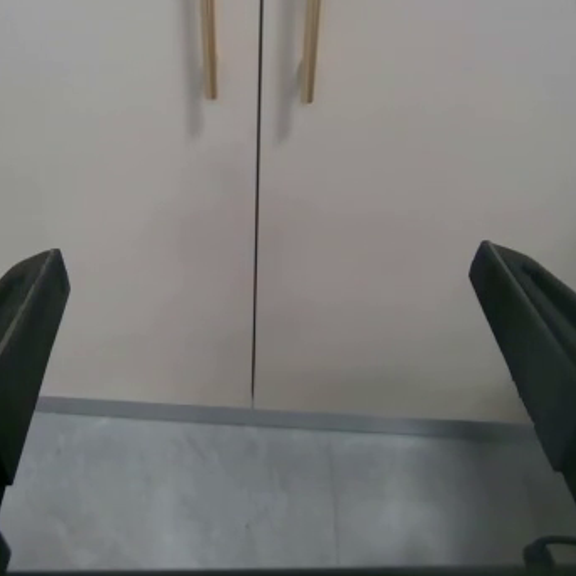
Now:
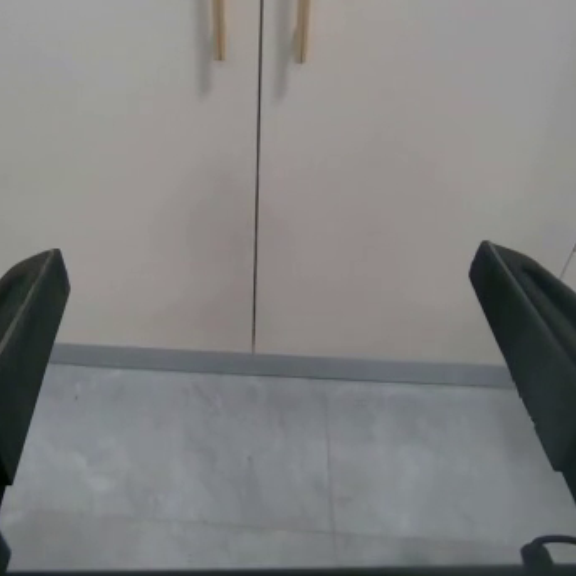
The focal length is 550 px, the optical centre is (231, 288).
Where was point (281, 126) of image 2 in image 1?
[284, 171]
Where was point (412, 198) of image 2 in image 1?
[433, 250]
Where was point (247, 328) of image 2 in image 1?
[245, 380]
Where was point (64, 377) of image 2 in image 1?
[47, 426]
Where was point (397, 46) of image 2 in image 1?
[421, 82]
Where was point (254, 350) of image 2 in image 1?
[252, 405]
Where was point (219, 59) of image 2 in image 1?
[211, 97]
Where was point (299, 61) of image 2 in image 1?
[306, 101]
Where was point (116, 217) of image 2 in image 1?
[96, 268]
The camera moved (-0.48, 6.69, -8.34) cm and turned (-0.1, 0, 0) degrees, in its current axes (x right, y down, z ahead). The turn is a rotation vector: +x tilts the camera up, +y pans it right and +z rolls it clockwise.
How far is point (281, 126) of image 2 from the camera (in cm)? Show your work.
Match in image 1: (284, 171)
Lens distortion: small
Corrected for the turn = (284, 171) rotated by (0.1, 0, 0) degrees = (284, 170)
Shift in y = 170 - 126 = 44 px
Pixels from centre = 170 - 288 = -118 px
Depth = (focal length · move down - pixels from centre · move ahead) / shift = (550 · 6.69 - (-118) · (-8.34)) / 44 = (3679.5 - 984.12) / 44 = 2695.38 / 44 = 61.3 cm
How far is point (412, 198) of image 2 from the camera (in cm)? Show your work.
Match in image 1: (433, 250)
Lens distortion: small
Corrected for the turn = (433, 250) rotated by (0.1, 0, 0) degrees = (433, 249)
Shift in y = 249 - 198 = 51 px
Pixels from centre = 249 - 288 = -39 px
Depth = (focal length · move down - pixels from centre · move ahead) / shift = (550 · 6.69 - (-39) · (-8.34)) / 51 = (3679.5 - 325.26) / 51 = 3354.24 / 51 = 65.8 cm
